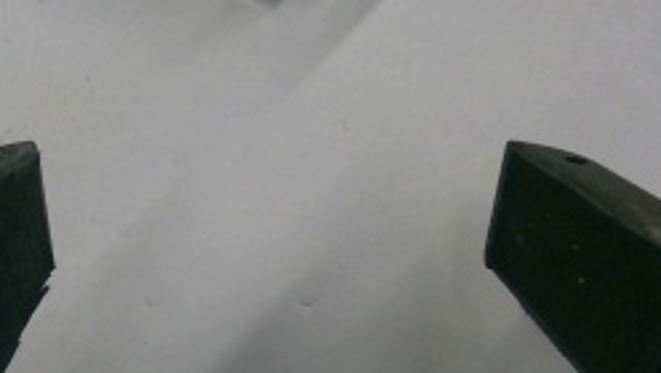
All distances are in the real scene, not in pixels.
The distance from the spot at pixel (289, 209) to the spot at pixel (590, 219) is 7 cm.
The distance from the camera to the spot at pixel (382, 278) is 12 cm.
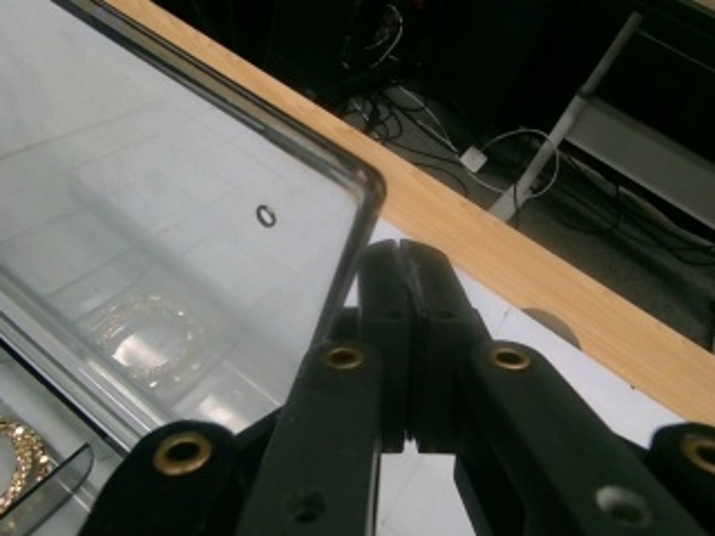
The distance from the spot at pixel (432, 378) to the spot at pixel (651, 396) is 28 cm.
The distance from the camera to the spot at pixel (432, 378) is 8 cm.
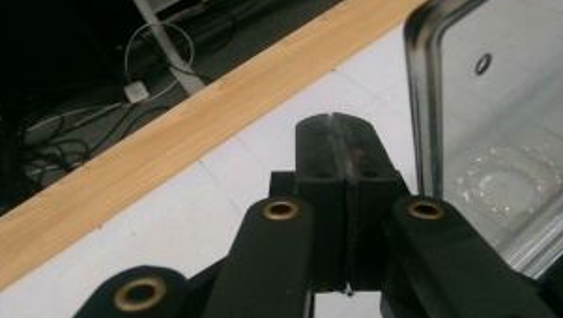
The distance from the spot at pixel (40, 214) to the spot at pixel (354, 176) is 32 cm.
The distance from the camera to the spot at pixel (354, 176) is 9 cm.
